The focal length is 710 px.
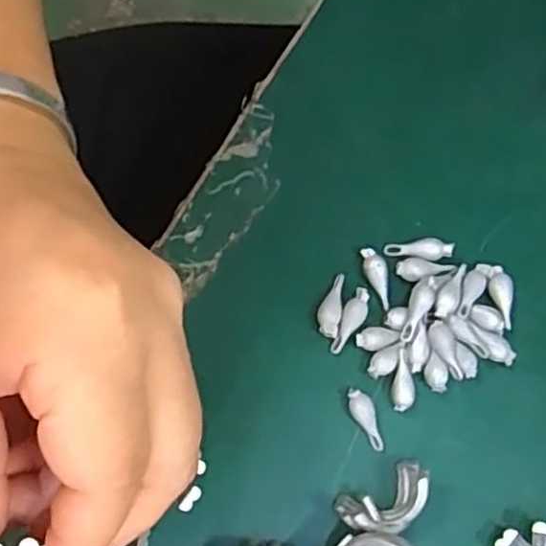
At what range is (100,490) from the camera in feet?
0.495

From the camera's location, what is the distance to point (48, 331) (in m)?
0.143

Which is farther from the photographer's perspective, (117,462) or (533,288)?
(533,288)

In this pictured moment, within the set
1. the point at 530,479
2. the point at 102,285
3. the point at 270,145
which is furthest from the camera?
the point at 270,145

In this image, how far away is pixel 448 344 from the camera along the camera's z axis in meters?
0.234

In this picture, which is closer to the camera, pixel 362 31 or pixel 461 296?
pixel 461 296

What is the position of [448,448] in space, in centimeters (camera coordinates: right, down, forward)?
(5.9, 5.9, 23.2)

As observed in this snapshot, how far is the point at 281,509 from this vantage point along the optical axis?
224 millimetres

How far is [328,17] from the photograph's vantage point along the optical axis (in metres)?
0.276

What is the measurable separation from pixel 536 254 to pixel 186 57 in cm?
31.6

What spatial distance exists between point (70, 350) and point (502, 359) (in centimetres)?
15.1

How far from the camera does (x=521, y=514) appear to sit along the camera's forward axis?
227 mm

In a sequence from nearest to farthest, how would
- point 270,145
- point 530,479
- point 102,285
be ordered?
point 102,285 < point 530,479 < point 270,145

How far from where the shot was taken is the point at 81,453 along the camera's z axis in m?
0.147

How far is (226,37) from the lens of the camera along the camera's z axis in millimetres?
492

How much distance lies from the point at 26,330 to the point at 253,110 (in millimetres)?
145

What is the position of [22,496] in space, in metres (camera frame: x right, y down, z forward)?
(-0.068, 0.060, 0.184)

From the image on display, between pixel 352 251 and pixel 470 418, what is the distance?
69 mm

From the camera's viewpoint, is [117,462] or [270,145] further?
[270,145]

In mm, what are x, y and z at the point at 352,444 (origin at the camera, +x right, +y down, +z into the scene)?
(27, 57, 230)

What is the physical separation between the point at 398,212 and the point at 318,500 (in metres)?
0.104

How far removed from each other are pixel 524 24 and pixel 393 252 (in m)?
0.106

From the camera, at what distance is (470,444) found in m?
0.234
